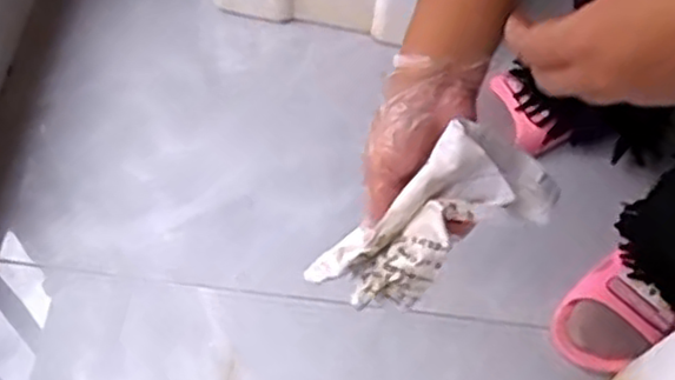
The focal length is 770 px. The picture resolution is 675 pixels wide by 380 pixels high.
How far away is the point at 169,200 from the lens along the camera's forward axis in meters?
0.765

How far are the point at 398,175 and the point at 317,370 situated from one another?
268 mm

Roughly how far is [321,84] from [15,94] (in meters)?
0.345

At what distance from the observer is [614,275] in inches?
28.59

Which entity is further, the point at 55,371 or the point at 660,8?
the point at 55,371

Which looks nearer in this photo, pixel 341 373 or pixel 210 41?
pixel 341 373

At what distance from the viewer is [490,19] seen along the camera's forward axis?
474mm

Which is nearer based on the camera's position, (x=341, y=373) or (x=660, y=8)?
(x=660, y=8)

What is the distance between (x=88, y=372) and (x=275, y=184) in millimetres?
255

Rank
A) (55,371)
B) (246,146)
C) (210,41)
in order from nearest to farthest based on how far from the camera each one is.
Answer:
1. (55,371)
2. (246,146)
3. (210,41)

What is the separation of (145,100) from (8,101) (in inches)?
6.07

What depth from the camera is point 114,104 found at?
825 mm

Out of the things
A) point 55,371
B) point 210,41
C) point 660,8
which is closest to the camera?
point 660,8

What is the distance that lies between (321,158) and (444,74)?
0.326 m

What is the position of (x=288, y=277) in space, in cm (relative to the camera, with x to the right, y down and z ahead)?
(-4.8, 8.3, 74.1)

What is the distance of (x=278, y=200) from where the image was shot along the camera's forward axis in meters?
0.777

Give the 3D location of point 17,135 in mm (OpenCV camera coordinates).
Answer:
(-352, -59, 815)

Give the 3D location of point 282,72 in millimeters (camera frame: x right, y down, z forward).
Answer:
(-62, -132, 853)

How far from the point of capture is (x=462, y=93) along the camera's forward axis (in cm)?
49.3

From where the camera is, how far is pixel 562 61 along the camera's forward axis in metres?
0.392

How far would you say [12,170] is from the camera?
0.791 metres

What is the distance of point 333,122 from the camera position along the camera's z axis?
821 mm

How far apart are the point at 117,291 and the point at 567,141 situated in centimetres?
48.2
